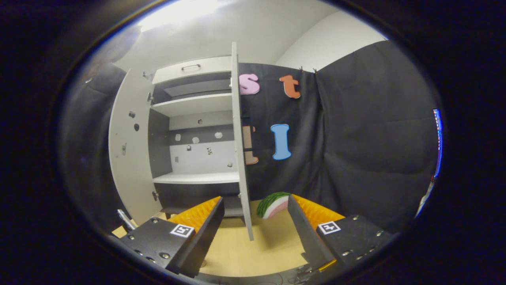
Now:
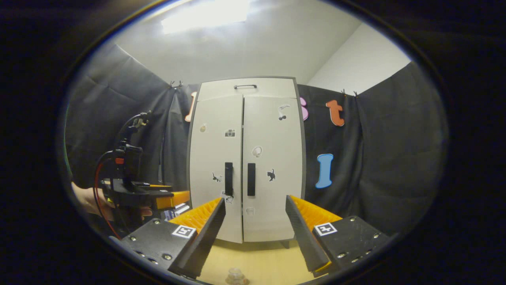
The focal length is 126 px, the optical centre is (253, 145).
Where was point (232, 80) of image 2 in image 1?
[181, 63]
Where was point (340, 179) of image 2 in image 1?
[301, 151]
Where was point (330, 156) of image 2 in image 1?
[285, 126]
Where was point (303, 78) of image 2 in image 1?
[267, 60]
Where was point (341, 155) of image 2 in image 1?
[298, 126]
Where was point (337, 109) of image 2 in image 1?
[291, 83]
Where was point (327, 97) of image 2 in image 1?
[281, 73]
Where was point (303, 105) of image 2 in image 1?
[255, 80]
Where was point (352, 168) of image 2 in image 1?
[313, 140]
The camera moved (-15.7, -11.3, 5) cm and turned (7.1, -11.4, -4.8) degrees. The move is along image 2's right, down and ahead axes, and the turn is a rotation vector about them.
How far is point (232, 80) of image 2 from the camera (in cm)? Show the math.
In image 1: (181, 63)
Lens distortion: too large to triangulate
Depth by eye ≈ 60.0 cm
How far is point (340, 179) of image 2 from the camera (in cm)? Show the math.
In image 1: (301, 151)
Lens distortion: too large to triangulate
Depth by eye ≈ 85.7 cm
